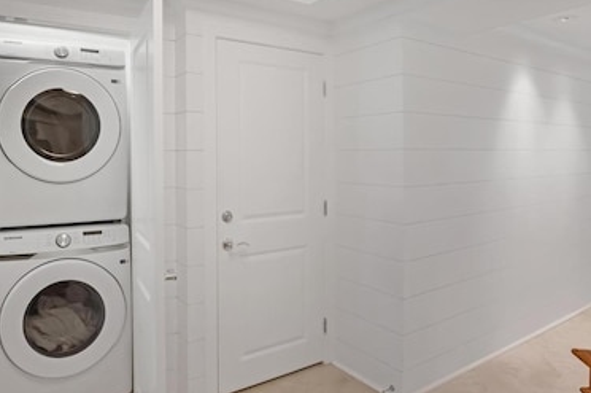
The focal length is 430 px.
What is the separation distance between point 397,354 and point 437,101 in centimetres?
145

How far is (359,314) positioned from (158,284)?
4.96 ft

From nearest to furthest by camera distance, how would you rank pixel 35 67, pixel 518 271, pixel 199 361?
pixel 35 67
pixel 199 361
pixel 518 271

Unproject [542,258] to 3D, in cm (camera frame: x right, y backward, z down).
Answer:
(182, -371, 44)

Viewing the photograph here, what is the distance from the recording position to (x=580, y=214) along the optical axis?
415 centimetres

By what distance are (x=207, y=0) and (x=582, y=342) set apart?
11.7 feet

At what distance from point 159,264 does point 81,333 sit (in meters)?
0.93

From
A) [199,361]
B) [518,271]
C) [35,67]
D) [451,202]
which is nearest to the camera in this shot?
[35,67]

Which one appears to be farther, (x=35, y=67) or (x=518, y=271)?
(x=518, y=271)

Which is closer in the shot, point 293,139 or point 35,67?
point 35,67

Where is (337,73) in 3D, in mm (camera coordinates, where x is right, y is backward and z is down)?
(255, -2801, -796)

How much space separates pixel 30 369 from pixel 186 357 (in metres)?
0.78

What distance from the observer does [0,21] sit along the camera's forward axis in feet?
6.09

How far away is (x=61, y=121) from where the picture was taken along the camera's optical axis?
2.14 meters

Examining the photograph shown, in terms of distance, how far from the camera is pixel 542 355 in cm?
336

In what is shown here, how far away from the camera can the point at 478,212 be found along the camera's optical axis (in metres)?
3.04

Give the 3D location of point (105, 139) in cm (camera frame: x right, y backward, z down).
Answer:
(-106, -225, -32)

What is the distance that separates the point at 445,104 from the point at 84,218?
220cm

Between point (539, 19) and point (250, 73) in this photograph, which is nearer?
point (250, 73)

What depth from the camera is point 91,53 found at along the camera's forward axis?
214cm

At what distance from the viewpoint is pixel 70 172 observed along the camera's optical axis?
7.09 feet

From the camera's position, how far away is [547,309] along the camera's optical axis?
382 centimetres

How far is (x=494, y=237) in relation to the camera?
319 centimetres
